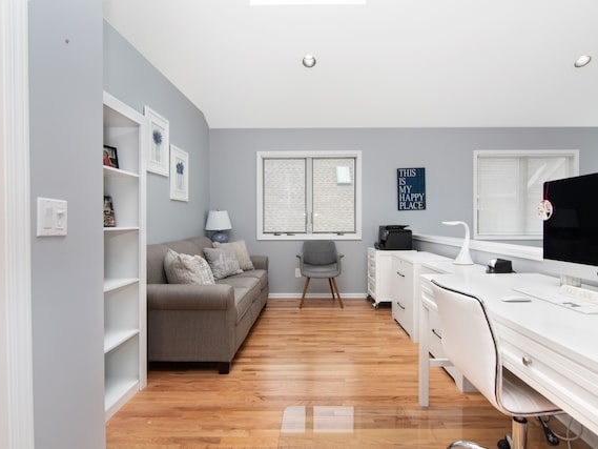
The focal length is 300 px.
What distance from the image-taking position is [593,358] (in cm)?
71

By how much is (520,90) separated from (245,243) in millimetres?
4021

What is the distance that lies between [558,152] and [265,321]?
4740mm

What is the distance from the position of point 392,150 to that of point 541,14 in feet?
6.52

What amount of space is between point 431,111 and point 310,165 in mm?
1767

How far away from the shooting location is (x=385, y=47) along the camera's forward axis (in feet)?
10.1

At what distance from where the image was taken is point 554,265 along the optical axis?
1445mm

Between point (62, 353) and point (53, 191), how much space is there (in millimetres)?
476

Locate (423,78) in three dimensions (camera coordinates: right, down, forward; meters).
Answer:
(1.44, -1.69, 3.48)

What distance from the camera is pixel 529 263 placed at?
187cm

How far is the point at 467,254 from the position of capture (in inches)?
92.2

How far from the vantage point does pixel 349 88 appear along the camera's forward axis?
3.66m

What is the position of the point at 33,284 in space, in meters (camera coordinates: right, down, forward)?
(-0.69, 0.16, 0.80)

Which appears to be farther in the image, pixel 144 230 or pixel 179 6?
pixel 179 6

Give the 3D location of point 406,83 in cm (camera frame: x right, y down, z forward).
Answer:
(127, -167, 356)

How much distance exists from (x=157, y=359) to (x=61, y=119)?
1839 mm

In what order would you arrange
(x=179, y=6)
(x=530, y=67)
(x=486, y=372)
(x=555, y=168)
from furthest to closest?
(x=555, y=168) > (x=530, y=67) > (x=179, y=6) > (x=486, y=372)

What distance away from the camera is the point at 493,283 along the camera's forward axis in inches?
61.5

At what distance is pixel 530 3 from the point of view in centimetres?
267

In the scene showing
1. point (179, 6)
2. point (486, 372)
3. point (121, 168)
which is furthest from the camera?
point (179, 6)

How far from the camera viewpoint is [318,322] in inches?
130

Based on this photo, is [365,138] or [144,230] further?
[365,138]
